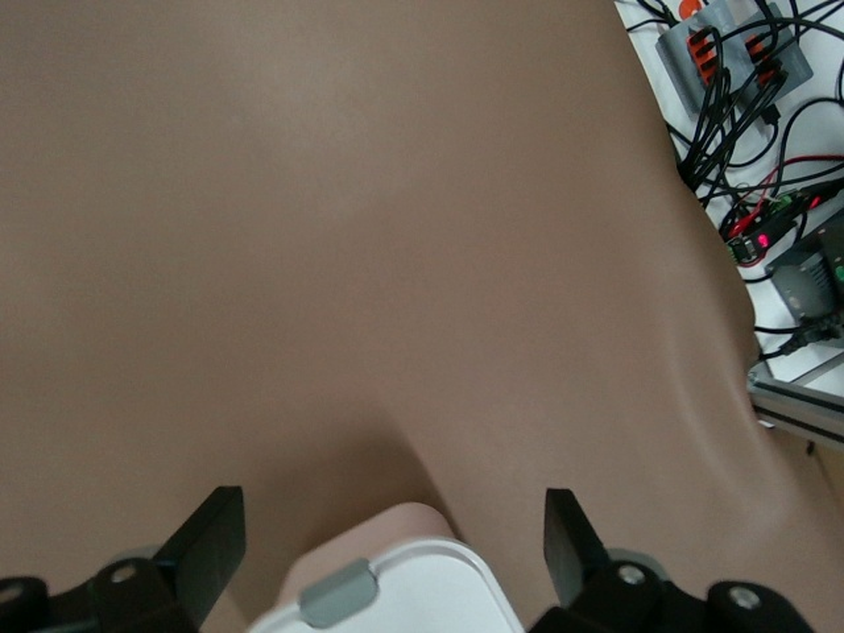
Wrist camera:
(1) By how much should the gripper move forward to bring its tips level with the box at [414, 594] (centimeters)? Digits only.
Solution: 25.0
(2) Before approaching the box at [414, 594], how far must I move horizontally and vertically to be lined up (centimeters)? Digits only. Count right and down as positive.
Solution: [0.0, 19.1]
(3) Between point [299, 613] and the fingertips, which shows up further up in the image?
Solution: the fingertips
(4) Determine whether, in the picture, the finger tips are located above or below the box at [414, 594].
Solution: above
